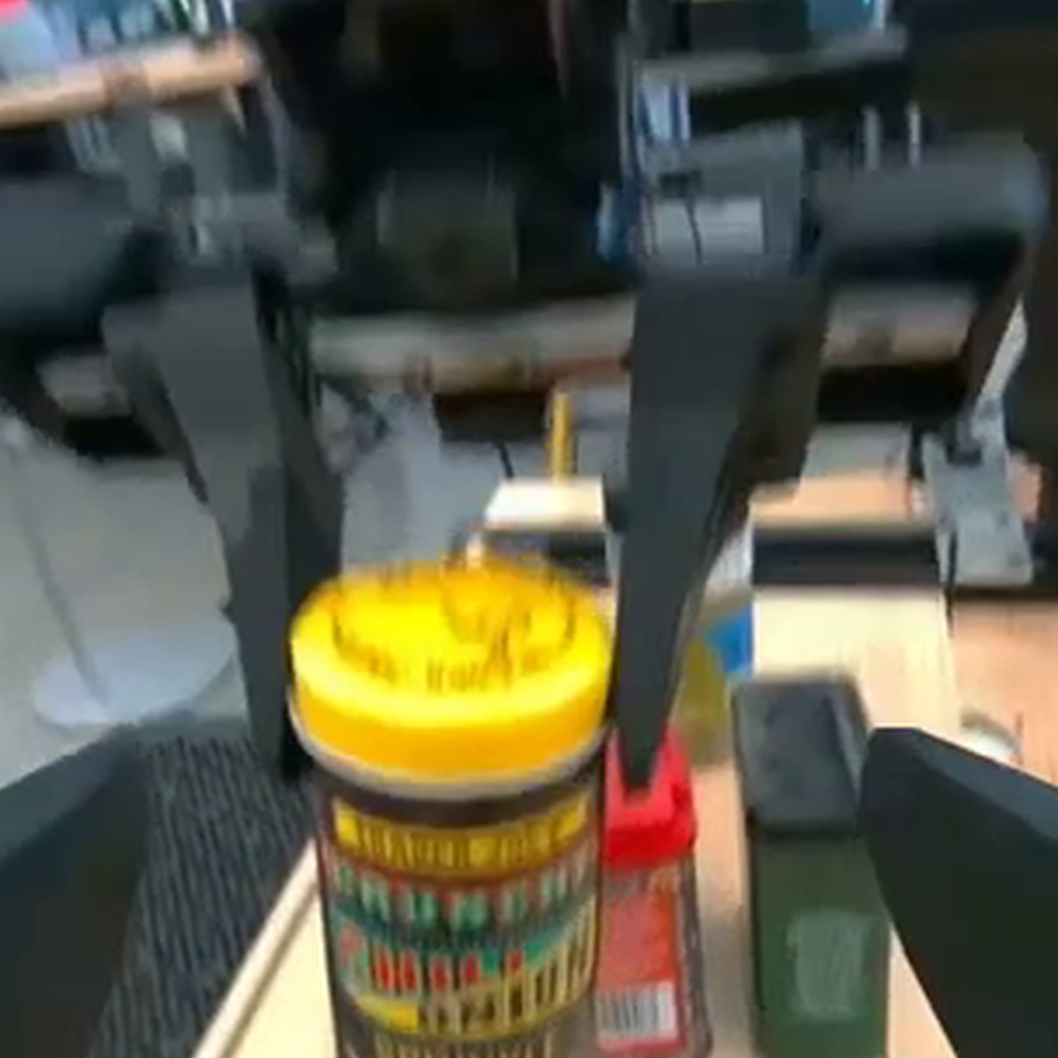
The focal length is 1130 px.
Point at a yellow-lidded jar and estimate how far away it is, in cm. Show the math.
Pixel: (454, 649)
Edges: (321, 880), (596, 880)
Span in the image = 596 − 321 = 275 px
Physical span ≈ 4.4 cm
Distance = focal length × physical span / span in the image = 1130 × 4.4 / 275 = 18.1 cm
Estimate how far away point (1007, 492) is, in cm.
75.6
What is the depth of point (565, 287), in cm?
19.8
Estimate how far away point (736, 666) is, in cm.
37.0
